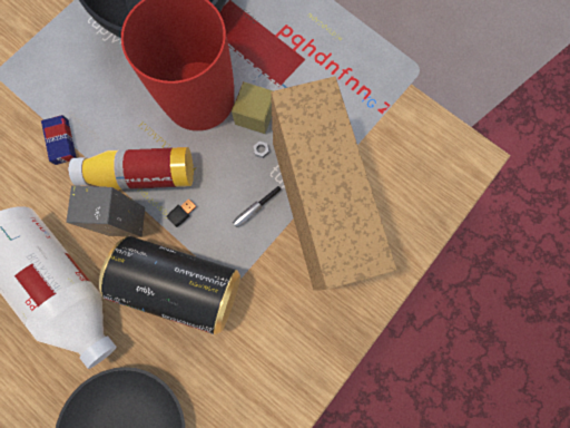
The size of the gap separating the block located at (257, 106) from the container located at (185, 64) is 0.3 inches.
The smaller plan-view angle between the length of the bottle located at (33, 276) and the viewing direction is 47°.
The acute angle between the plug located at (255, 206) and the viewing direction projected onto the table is 45°.
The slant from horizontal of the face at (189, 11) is 90°.
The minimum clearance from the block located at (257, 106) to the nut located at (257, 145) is 0.5 inches.
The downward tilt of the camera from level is 79°.
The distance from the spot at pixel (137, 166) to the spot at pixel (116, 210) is 2.5 inches.
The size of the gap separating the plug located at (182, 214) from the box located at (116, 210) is 1.0 inches.
